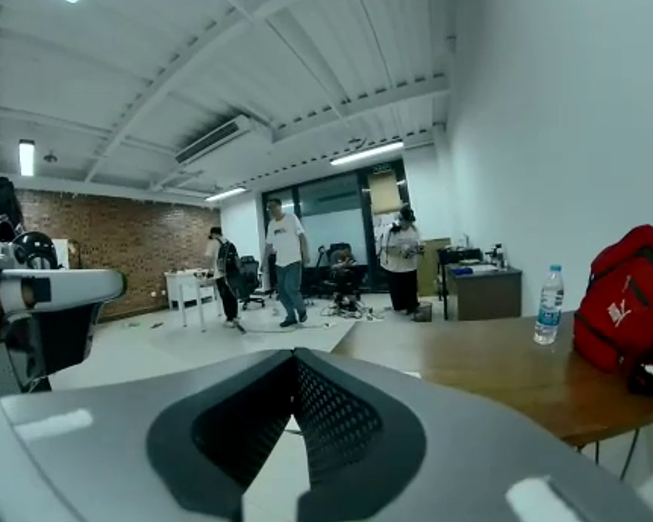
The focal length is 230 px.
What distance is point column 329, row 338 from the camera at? About 254 centimetres.
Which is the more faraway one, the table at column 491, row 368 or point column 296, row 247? Farther: point column 296, row 247
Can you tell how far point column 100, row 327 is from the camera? Maybe 292 centimetres.
